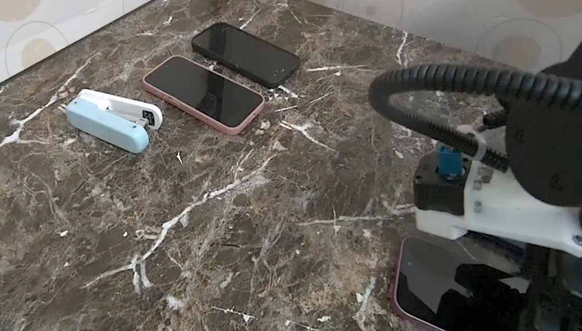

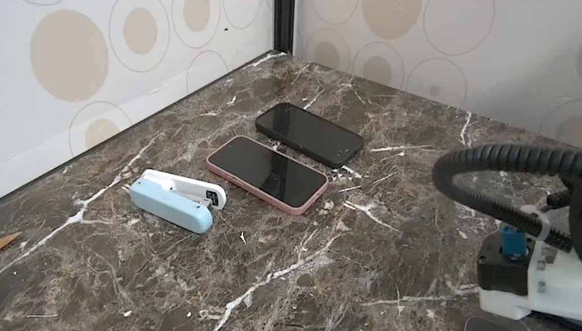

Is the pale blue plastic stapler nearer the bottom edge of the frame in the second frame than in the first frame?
yes

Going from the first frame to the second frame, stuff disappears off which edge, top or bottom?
bottom

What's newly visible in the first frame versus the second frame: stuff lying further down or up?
down

